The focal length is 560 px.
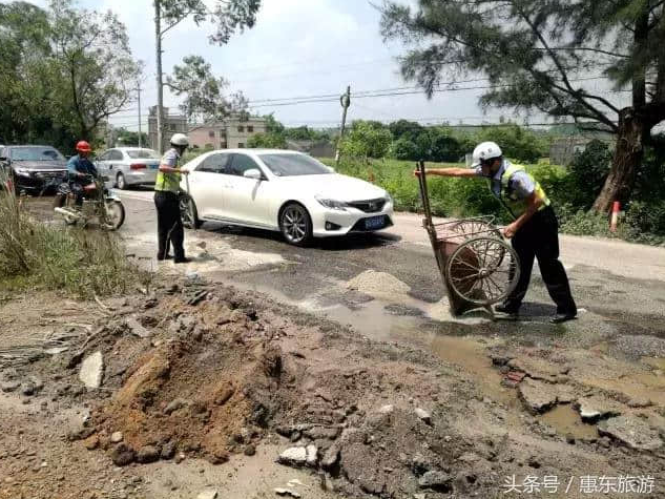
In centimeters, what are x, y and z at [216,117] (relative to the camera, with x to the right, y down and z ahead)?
(-568, -651, 2762)

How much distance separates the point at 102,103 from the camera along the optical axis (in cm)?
2592

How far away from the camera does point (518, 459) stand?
316 cm

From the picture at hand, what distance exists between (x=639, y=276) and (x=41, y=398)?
7.23 m

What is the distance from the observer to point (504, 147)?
27082mm

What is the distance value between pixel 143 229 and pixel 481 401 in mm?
8941

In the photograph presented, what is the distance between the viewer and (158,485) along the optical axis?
9.75ft

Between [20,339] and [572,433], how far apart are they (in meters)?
4.42

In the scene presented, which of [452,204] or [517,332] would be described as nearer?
[517,332]

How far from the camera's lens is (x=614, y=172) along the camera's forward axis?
12.1 m

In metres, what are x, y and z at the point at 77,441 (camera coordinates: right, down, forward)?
(-1.52, 1.15, 3.35)

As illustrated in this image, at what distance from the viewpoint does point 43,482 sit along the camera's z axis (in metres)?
2.96

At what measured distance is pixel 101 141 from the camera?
115 feet

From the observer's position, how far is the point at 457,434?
335cm

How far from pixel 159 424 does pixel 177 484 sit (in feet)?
1.51

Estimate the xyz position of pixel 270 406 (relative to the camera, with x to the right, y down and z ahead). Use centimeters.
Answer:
(-40, 100, 359)

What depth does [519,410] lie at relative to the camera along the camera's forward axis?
12.6ft

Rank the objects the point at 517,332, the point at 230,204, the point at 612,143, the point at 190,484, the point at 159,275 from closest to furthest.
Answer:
the point at 190,484, the point at 517,332, the point at 159,275, the point at 230,204, the point at 612,143

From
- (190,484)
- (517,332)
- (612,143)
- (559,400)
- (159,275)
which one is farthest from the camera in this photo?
(612,143)

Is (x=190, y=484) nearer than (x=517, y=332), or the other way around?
(x=190, y=484)

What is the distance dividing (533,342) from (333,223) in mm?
4292

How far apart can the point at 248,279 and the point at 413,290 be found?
2121mm
